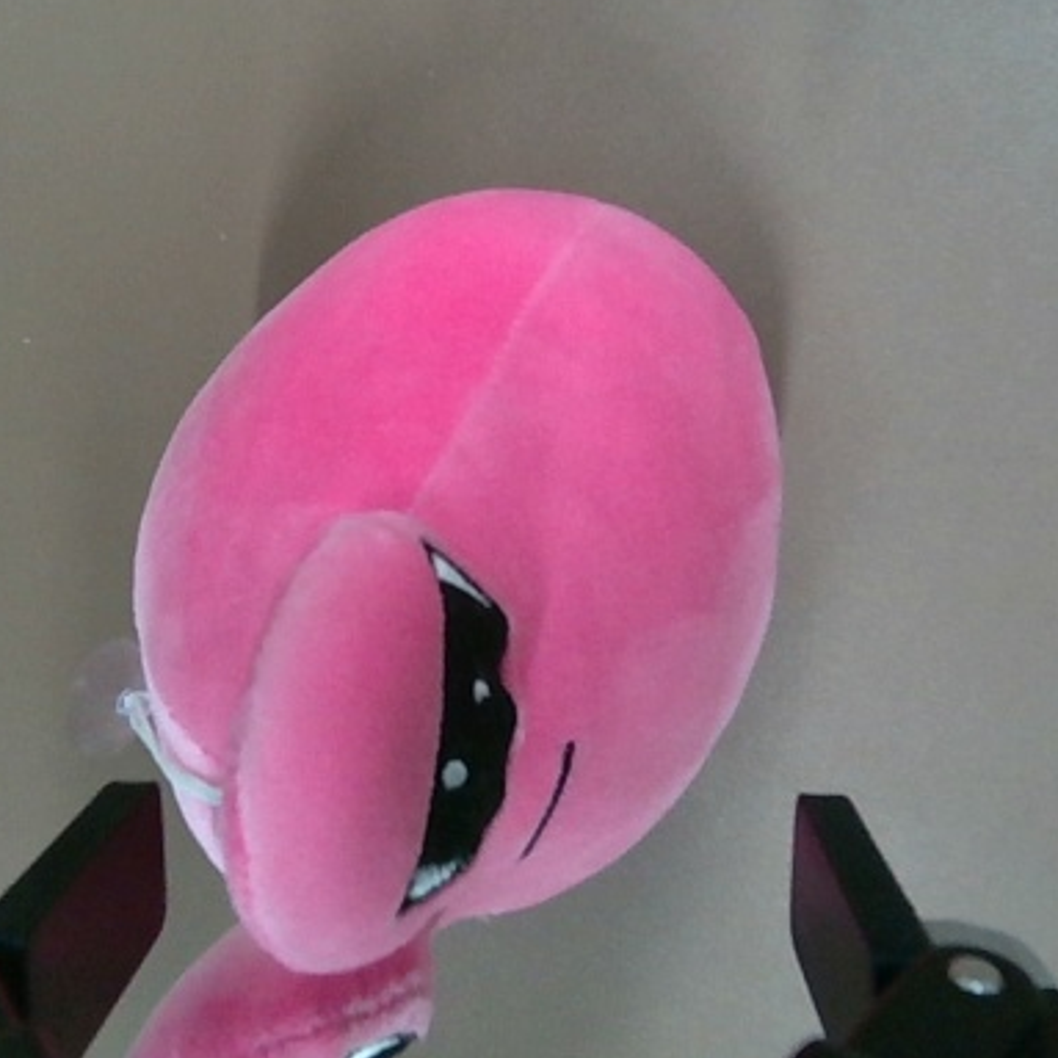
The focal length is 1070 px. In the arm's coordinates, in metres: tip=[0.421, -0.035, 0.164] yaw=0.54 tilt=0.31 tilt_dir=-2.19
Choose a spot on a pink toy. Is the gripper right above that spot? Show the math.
Pink toy: pixel (484, 523)
Where the gripper would land: (479, 858)
Gap right in the picture ≈ -0.008 m
Gap up in the picture ≈ 0.045 m
Picture right, in the arm's axes = (cos(yaw), sin(yaw)) = (cos(0.54), sin(0.54)) = (0.858, 0.514)
Picture up, in the arm's axes = (-sin(yaw), cos(yaw)) = (-0.514, 0.858)
Move = gap right * picture right + gap up * picture up = -0.008 * (0.858, 0.514) + 0.045 * (-0.514, 0.858) = (-0.030, 0.034) m
Target = tip + move = (0.421, -0.035) + (-0.030, 0.034) = (0.391, -0.001) m
Length of the move = sqrt((-0.030)^2 + 0.034^2) = 0.045 m
Lined up (within 0.02 m)? 0.045 >= 0.02, so no
